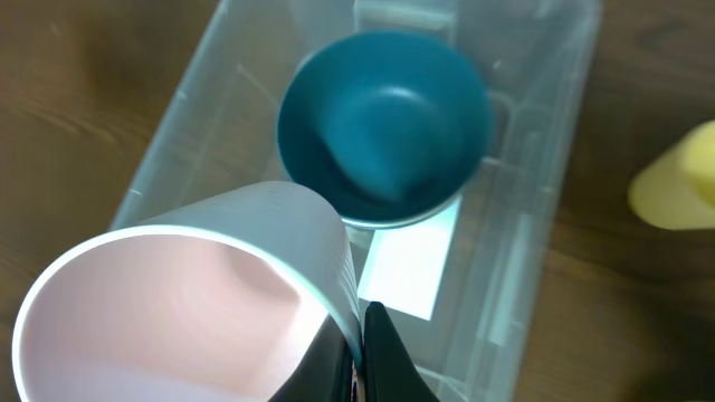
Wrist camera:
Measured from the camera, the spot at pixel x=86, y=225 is 0.41 metres away.
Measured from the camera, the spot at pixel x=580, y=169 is 0.35 metres away.
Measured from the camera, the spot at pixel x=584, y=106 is 0.36 metres away.
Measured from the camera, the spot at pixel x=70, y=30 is 0.49 metres away.
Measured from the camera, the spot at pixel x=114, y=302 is 0.10 metres away.
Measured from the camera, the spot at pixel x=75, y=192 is 0.42 metres away.
